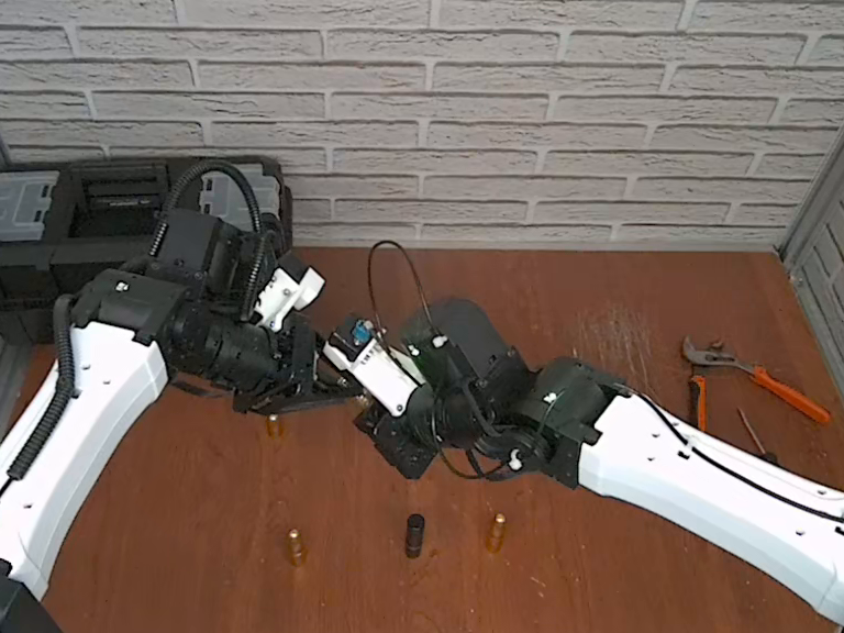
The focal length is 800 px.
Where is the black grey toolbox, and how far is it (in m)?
(82, 218), 1.026 m
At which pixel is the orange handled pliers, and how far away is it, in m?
(702, 361), 1.092 m
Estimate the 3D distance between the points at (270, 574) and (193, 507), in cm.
13.0
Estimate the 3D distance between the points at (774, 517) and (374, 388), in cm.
32.4
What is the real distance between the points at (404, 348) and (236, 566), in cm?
44.2
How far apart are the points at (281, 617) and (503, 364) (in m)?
0.45
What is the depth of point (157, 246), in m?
0.64
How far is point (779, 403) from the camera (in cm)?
105.5
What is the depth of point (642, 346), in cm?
111.7
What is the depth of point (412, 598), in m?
0.89
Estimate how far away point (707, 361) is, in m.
1.09
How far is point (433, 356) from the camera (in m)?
0.59
